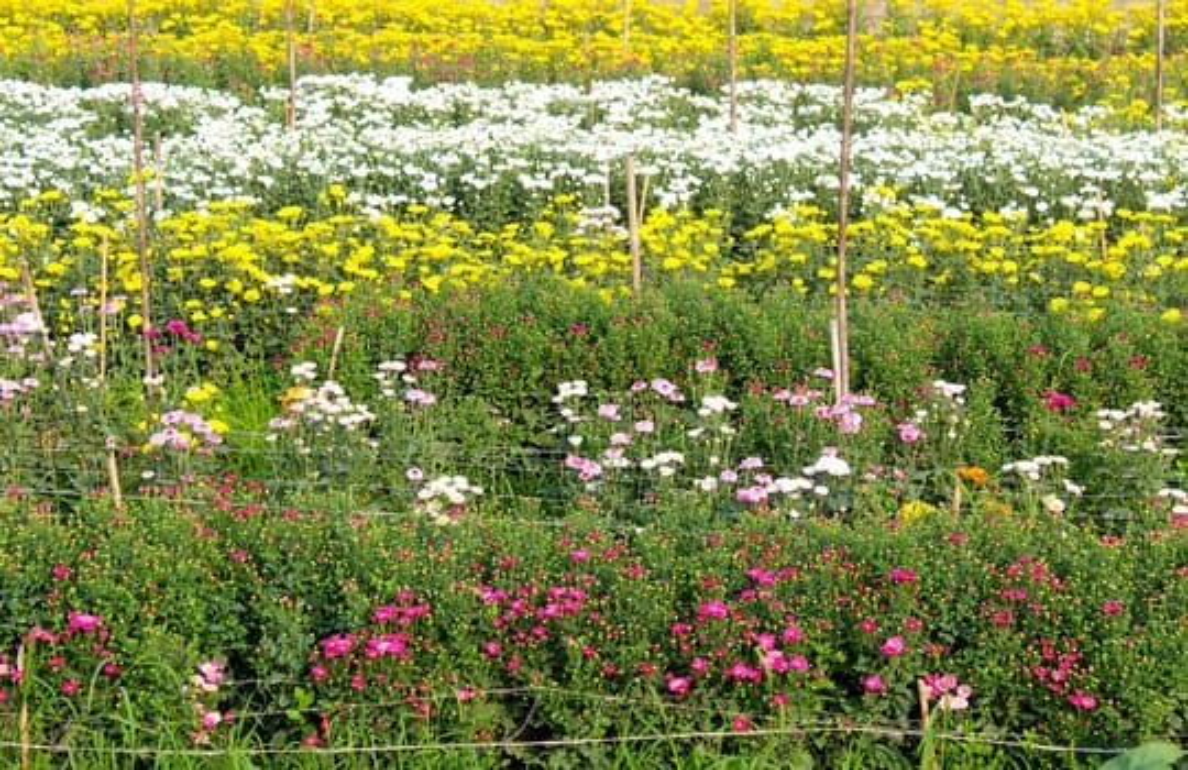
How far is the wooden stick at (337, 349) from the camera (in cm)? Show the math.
Edges: (341, 325), (329, 380)
Real size ≈ 22.7 cm
Apparent size = √((341 − 329)² + (380 − 325)²) = 56 px
Focal length ≈ 1700 px
Distance from the camera = focal length × real size / apparent size = 1700 × 22.7 / 56 = 689.1 cm
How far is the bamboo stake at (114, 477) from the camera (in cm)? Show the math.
Edges: (110, 450), (119, 511)
Real size ≈ 20.5 cm
Apparent size = √((119 − 110)² + (511 − 450)²) = 62 px
Distance from the camera = focal length × real size / apparent size = 1700 × 20.5 / 62 = 562.1 cm
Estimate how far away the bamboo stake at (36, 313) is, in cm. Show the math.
Edges: (19, 256), (50, 358)
Real size ≈ 40.9 cm
Apparent size = √((50 − 19)² + (358 − 256)²) = 107 px
Distance from the camera = focal length × real size / apparent size = 1700 × 40.9 / 107 = 649.8 cm
